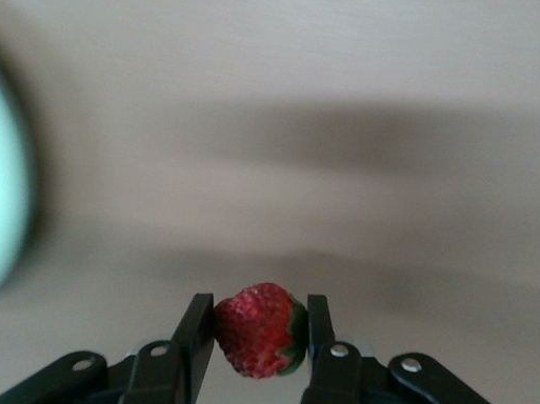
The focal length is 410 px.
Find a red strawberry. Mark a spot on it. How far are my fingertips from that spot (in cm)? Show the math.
Where the fingertips would meet: at (258, 317), depth ≈ 16.4 cm
Red strawberry: at (261, 322), depth ≈ 14.3 cm
Ahead = object depth - fingertip depth = 14.3 - 16.4 = -2.1 cm
Right of the fingertips ≈ 0.2 cm
Down from the fingertips ≈ -0.6 cm
Distance = √(ahead² + right² + down²) = √((-2.1)² + 0.2² + (-0.6)²) = 2.2 cm
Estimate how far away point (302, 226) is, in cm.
20.7
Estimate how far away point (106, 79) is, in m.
0.21
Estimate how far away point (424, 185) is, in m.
0.19
